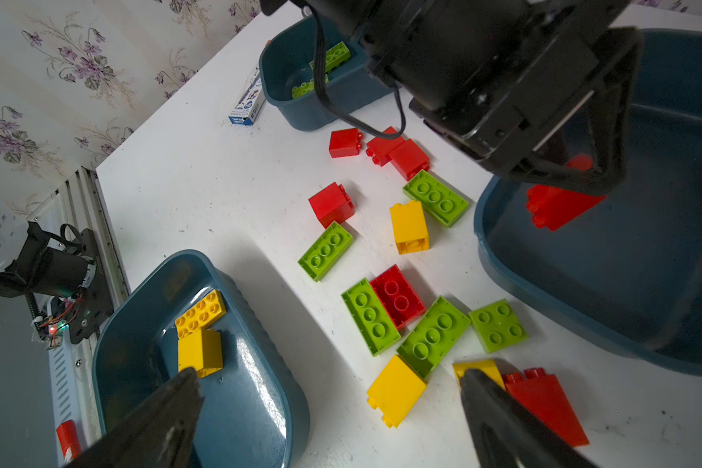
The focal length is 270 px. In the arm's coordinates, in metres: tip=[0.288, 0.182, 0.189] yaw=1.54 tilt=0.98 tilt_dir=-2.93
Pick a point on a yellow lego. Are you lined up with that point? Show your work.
Yellow lego: pixel (396, 389)
Going straight down, the gripper lands at: (386, 377)
Gap right in the image ≈ 0.007 m
Gap up in the image ≈ -0.009 m
Image right, in the arm's axes = (cos(yaw), sin(yaw)) = (cos(1.54), sin(1.54)) = (0.031, 1.000)
Image up, in the arm's axes = (-sin(yaw), cos(yaw)) = (-1.000, 0.031)
Move = gap right * image right + gap up * image up = 0.007 * (0.031, 1.000) + (-0.009) * (-1.000, 0.031) = (0.009, 0.007) m
Goal = tip + move = (0.288, 0.182) + (0.009, 0.007) = (0.297, 0.189) m
Distance to move = sqrt(0.009^2 + 0.007^2) = 0.011 m
Lined up (within 0.02 m)? 0.011 < 0.02, so yes
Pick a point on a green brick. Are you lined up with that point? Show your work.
Green brick: pixel (441, 202)
Going straight down, the gripper lands at: (386, 377)
Gap right in the image ≈ 0.071 m
Gap up in the image ≈ 0.153 m
Image right, in the arm's axes = (cos(yaw), sin(yaw)) = (cos(1.54), sin(1.54)) = (0.031, 1.000)
Image up, in the arm's axes = (-sin(yaw), cos(yaw)) = (-1.000, 0.031)
Move = gap right * image right + gap up * image up = 0.071 * (0.031, 1.000) + 0.153 * (-1.000, 0.031) = (-0.151, 0.076) m
Goal = tip + move = (0.288, 0.182) + (-0.151, 0.076) = (0.137, 0.258) m
Distance to move = sqrt((-0.151)^2 + 0.076^2) = 0.169 m
Lined up (within 0.02 m)? 0.169 >= 0.02, so no
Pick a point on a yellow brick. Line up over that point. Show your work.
Yellow brick: pixel (200, 356)
Going straight down, the gripper lands at: (386, 377)
Gap right in the image ≈ -0.192 m
Gap up in the image ≈ 0.018 m
Image right, in the arm's axes = (cos(yaw), sin(yaw)) = (cos(1.54), sin(1.54)) = (0.031, 1.000)
Image up, in the arm's axes = (-sin(yaw), cos(yaw)) = (-1.000, 0.031)
Move = gap right * image right + gap up * image up = -0.192 * (0.031, 1.000) + 0.018 * (-1.000, 0.031) = (-0.024, -0.191) m
Goal = tip + move = (0.288, 0.182) + (-0.024, -0.191) = (0.264, -0.009) m
Distance to move = sqrt((-0.024)^2 + (-0.191)^2) = 0.193 m
Lined up to begin with (within 0.02 m)? 0.193 >= 0.02, so no
